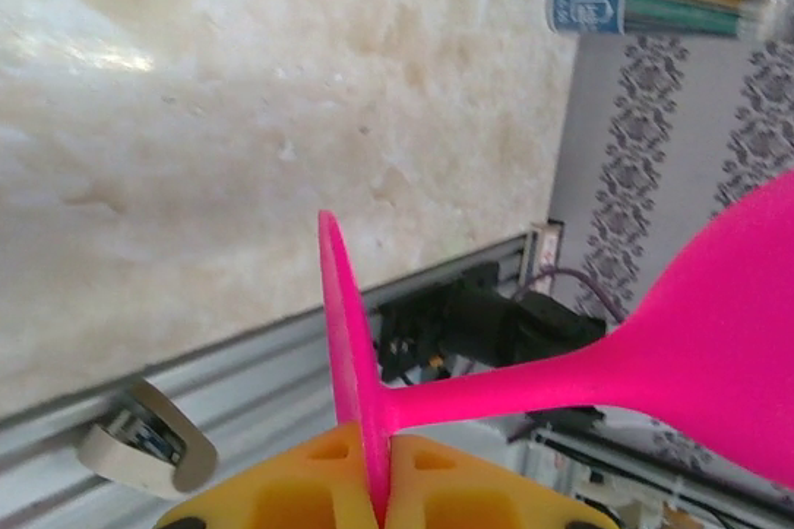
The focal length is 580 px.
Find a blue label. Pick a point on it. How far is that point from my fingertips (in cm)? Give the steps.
Where the fingertips would meet: at (385, 458), depth ≈ 9.4 cm
Blue label: at (573, 10), depth ≈ 55.2 cm
Ahead = object depth − fingertip depth = 55.2 − 9.4 = 45.8 cm
Right of the fingertips ≈ 18.6 cm
Down from the fingertips ≈ -26.4 cm
Total distance = √(ahead² + right² + down²) = √(45.8² + 18.6² + (-26.4)²) = 56.0 cm
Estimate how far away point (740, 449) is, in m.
0.103
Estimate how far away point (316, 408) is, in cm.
40.1
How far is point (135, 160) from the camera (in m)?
0.247
